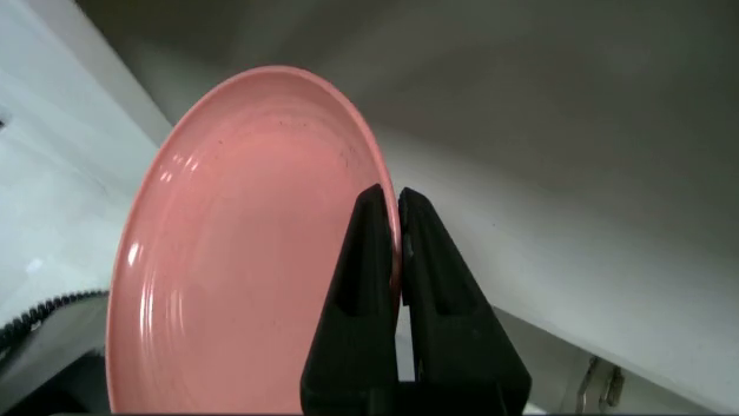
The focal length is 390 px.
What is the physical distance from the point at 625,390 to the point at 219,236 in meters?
0.315

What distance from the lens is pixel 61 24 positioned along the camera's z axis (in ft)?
0.582

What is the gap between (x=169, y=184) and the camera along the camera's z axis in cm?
19.3

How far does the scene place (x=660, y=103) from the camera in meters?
0.214

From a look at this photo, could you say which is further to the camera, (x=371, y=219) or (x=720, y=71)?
(x=720, y=71)

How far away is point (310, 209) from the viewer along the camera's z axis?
14.9cm

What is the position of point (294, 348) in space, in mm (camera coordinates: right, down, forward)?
(-29, 53, 144)

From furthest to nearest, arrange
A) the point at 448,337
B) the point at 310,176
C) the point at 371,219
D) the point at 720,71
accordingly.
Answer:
the point at 720,71, the point at 310,176, the point at 371,219, the point at 448,337

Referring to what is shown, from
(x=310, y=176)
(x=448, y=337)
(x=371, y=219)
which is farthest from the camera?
(x=310, y=176)

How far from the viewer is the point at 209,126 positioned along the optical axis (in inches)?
7.11

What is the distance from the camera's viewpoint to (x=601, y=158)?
207mm

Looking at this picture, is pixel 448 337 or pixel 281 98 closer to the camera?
pixel 448 337

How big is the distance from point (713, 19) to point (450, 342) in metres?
0.281

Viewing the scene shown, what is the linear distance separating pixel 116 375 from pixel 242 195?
9.7 centimetres

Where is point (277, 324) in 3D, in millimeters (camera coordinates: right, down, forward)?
(-37, 46, 151)

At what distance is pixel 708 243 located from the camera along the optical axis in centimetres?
18.6

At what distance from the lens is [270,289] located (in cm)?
15.7

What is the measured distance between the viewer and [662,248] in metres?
0.189

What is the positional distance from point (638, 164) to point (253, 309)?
0.207 m

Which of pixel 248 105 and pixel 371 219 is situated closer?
pixel 371 219

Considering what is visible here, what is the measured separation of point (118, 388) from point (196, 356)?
0.117 ft

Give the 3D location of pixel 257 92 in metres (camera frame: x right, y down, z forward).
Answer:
(-0.047, -0.049, 0.161)

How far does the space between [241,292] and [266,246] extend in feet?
0.079
